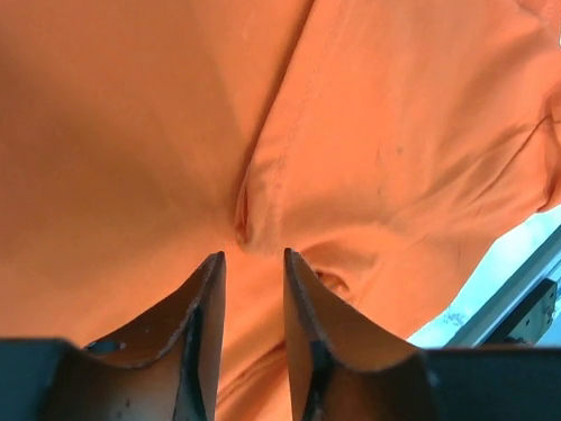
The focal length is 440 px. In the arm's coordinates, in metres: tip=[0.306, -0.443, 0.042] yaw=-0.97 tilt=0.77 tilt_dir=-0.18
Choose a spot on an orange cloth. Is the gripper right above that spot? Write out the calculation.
Orange cloth: pixel (117, 106)
Going straight down, the gripper lands at: (212, 236)
Error right in the picture ≈ -0.032 m
Error up in the picture ≈ 0.052 m
Picture right, in the arm's axes = (cos(yaw), sin(yaw)) = (cos(-0.97), sin(-0.97)) = (0.565, -0.825)
Picture up, in the arm's axes = (-sin(yaw), cos(yaw)) = (0.825, 0.565)
Move = error right * picture right + error up * picture up = -0.032 * (0.565, -0.825) + 0.052 * (0.825, 0.565) = (0.025, 0.056) m
Target = tip + move = (0.306, -0.443) + (0.025, 0.056) = (0.331, -0.387) m
Length of the move = sqrt(0.025^2 + 0.056^2) = 0.061 m
Lined up (within 0.02 m)? 0.061 >= 0.02, so no
